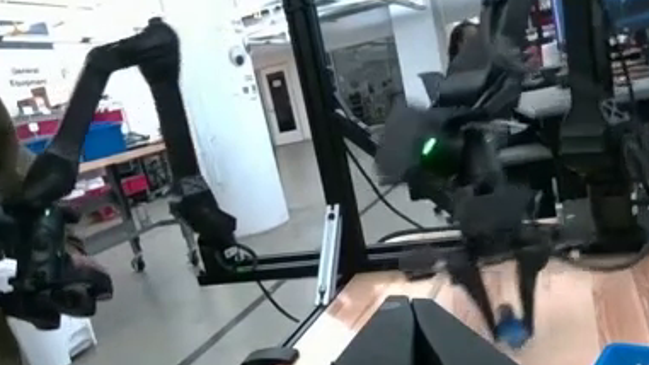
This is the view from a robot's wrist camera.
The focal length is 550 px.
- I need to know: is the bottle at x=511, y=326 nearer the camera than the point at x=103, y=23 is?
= Yes.
